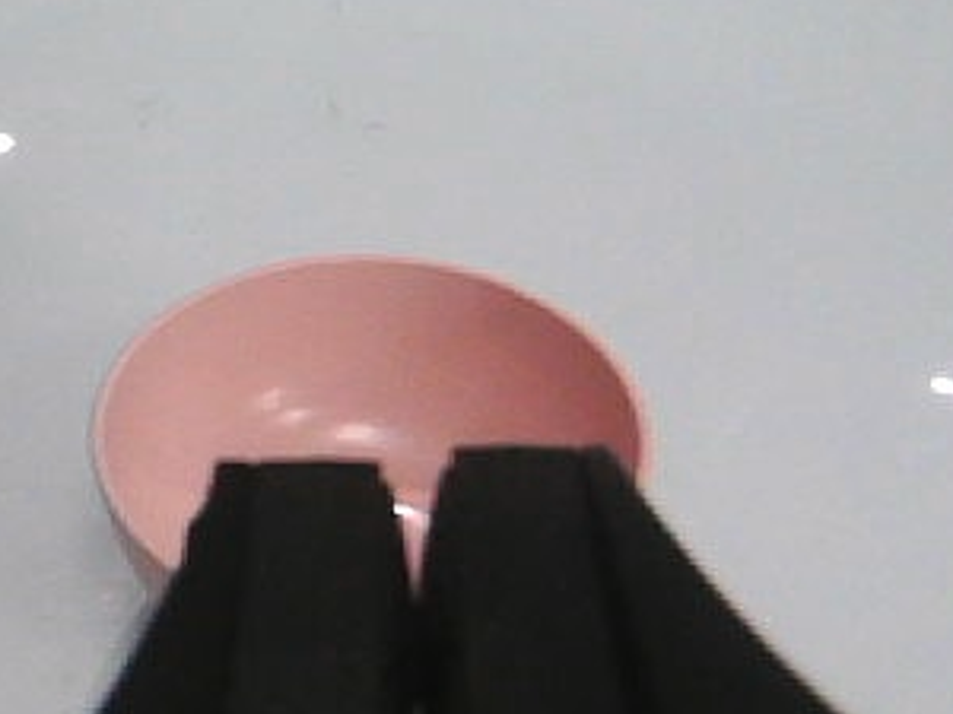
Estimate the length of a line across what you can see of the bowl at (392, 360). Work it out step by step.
True size ~ 13.4 cm
Edges: (95, 429), (637, 395)
Apparent size = sqrt((637 - 95)**2 + (429 - 395)**2) = 543 px
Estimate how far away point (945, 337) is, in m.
0.512
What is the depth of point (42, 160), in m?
0.582
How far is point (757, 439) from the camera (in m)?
0.464
